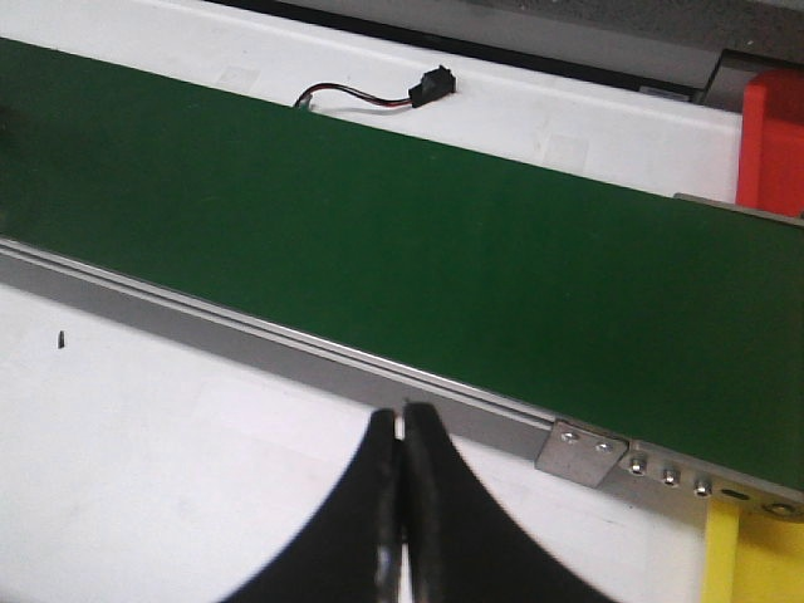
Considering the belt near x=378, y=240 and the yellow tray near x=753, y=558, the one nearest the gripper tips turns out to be the belt.
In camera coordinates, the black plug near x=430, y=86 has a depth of fifty centimetres.
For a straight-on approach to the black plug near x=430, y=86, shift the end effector two centimetres to the right and five centimetres up.
